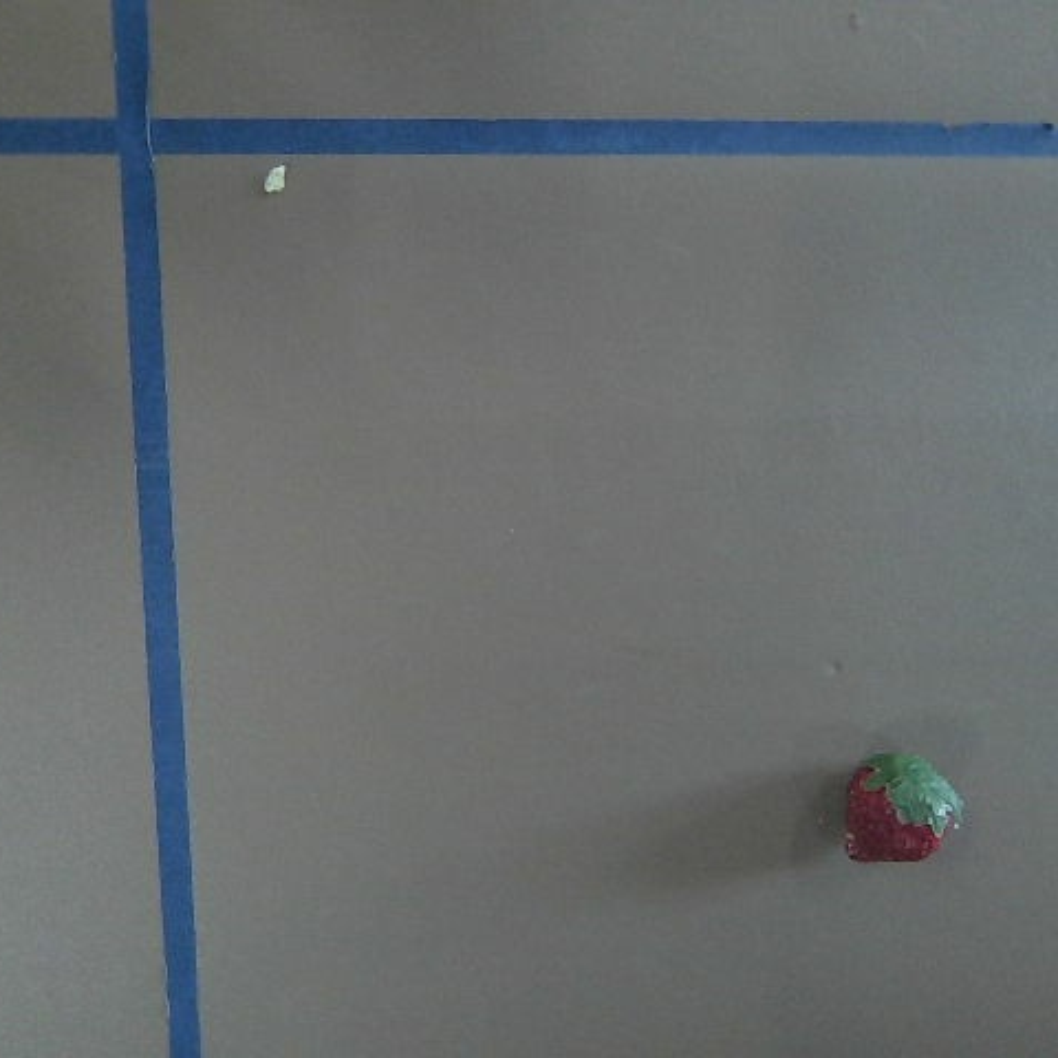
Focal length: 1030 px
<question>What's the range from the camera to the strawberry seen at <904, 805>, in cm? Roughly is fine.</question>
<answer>It's about 30cm away.</answer>
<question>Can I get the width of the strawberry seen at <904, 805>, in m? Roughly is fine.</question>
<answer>Somewhere near 0.03m.</answer>
